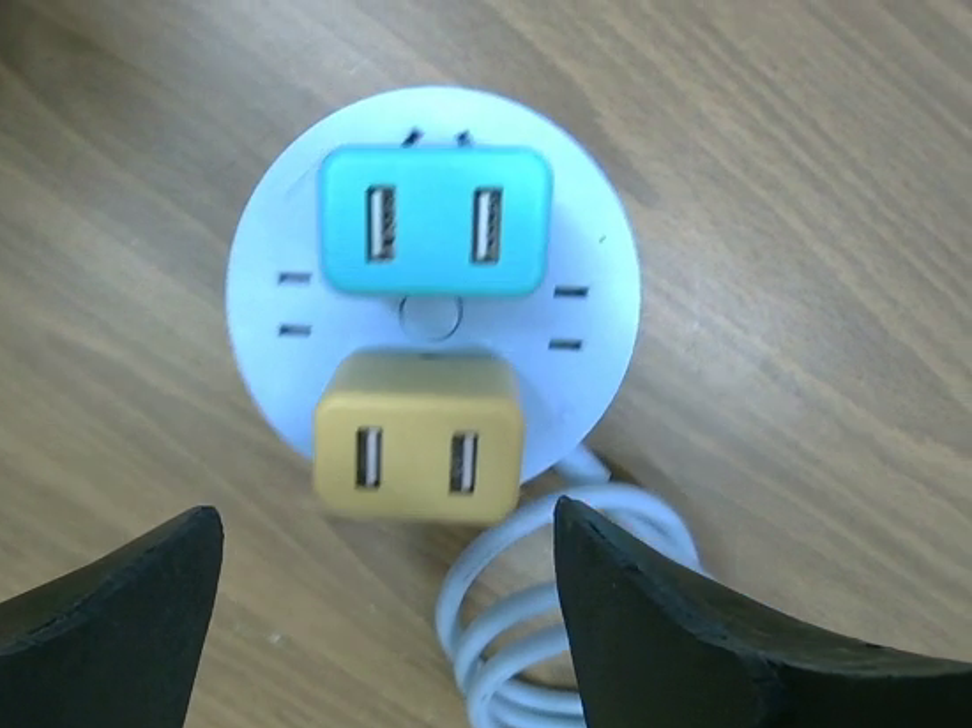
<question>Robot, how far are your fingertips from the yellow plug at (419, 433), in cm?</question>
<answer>2.7 centimetres.</answer>
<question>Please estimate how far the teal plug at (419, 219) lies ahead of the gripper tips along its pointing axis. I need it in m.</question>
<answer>0.022 metres.</answer>
